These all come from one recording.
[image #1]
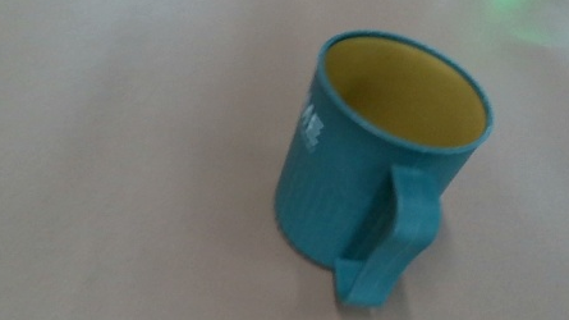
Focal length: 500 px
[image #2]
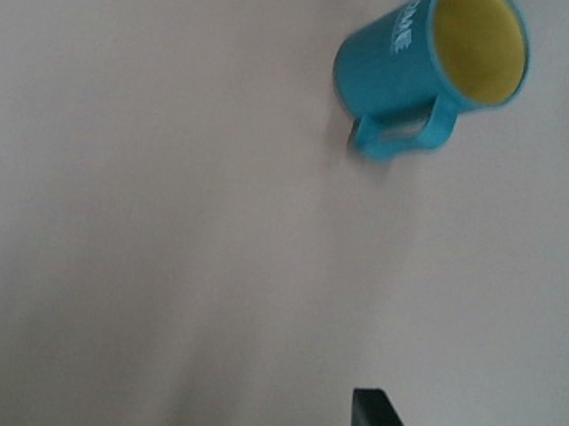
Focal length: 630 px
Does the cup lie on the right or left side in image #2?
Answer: right
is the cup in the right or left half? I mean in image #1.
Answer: right
